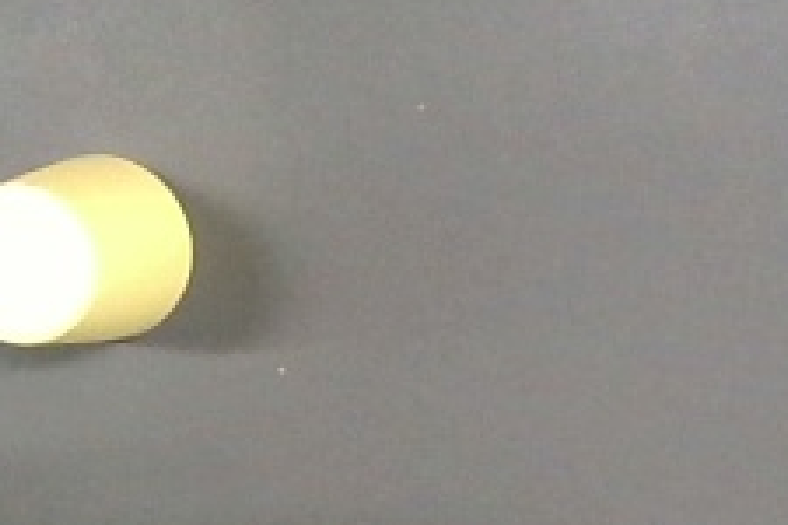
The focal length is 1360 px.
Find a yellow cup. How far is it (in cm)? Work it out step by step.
Pixel: (71, 253)
Endpoints: (61, 164), (71, 342)
Size in the image = √((71 − 61)² + (342 − 164)²) = 178 px
Real size ≈ 6.8 cm
Depth = focal length × real size ÷ size in the image = 1360 × 6.8 ÷ 178 = 52.0 cm
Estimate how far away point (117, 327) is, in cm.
52.7
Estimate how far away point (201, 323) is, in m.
0.563
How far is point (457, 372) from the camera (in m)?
0.562
